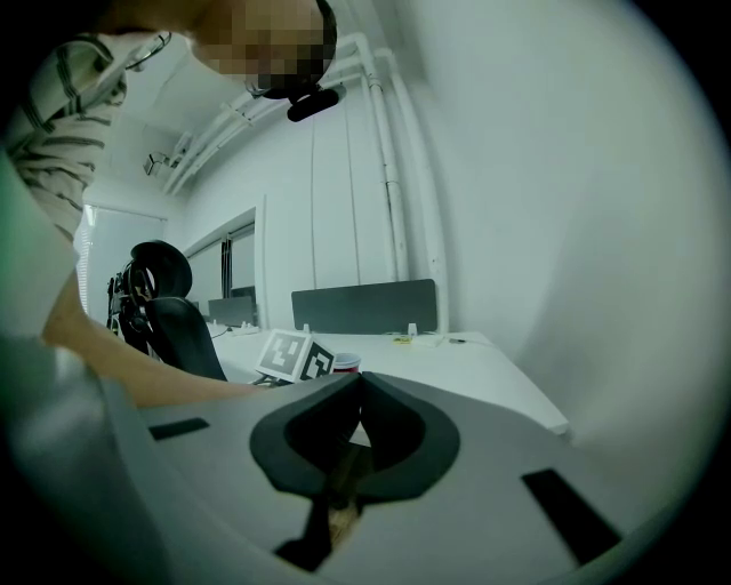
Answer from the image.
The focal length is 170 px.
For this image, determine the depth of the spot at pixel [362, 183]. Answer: Depth: 95.2 centimeters.
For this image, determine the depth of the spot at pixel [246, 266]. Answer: Depth: 149.0 centimeters.
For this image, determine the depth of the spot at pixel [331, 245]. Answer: Depth: 102.5 centimeters.
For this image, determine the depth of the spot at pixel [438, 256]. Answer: Depth: 74.8 centimeters.
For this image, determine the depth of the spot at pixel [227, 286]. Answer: Depth: 158.6 centimeters.
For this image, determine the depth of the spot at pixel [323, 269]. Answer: Depth: 104.4 centimeters.
